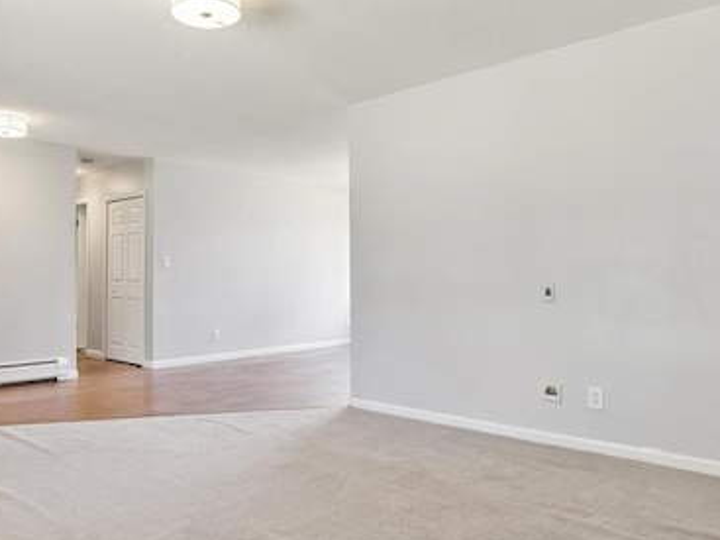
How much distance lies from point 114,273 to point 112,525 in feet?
18.2

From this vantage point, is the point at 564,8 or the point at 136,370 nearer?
the point at 564,8

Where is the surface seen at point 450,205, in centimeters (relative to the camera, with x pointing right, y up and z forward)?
(59, 43, 435)

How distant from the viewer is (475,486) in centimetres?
301

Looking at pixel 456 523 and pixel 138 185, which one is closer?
pixel 456 523

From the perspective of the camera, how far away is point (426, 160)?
4479 mm

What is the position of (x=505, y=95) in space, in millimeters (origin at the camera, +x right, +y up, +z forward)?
(889, 1083, 4122)

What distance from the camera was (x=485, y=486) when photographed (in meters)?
3.02

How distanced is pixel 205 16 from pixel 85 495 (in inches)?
87.9

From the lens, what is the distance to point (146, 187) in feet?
22.9

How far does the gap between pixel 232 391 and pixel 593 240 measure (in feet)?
10.5

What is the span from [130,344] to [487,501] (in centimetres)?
549

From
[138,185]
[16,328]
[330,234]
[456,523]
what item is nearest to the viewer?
[456,523]

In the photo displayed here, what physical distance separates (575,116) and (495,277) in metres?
1.04

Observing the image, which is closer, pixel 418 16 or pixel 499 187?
pixel 418 16

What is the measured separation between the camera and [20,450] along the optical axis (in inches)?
135

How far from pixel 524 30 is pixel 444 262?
1.49m

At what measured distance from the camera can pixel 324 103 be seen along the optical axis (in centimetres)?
491

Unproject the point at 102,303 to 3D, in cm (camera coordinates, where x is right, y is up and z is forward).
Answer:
(-327, -42, 771)

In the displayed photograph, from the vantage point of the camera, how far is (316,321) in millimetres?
8836

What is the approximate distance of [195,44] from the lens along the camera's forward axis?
11.8 feet

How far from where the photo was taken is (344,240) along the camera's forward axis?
364 inches

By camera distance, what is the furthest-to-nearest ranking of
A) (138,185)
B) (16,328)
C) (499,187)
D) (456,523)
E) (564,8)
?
(138,185)
(16,328)
(499,187)
(564,8)
(456,523)
